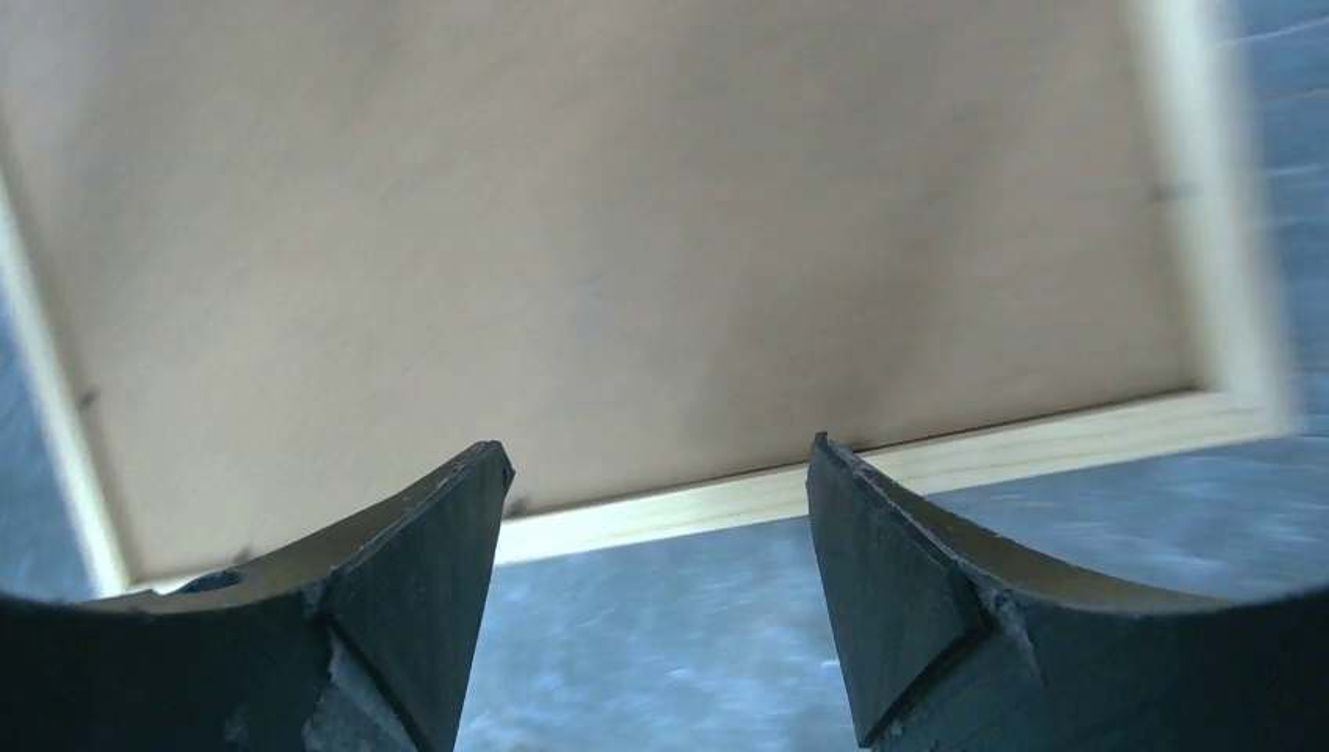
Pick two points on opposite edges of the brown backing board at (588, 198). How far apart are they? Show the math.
Physical size ≈ 41.2 cm
Edge pixels: (52, 293), (1142, 101)
Apparent size = sqrt((1142 - 52)^2 + (293 - 101)^2) = 1107 px
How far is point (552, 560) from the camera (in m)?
0.255
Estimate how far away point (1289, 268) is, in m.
0.194
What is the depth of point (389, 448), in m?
0.260
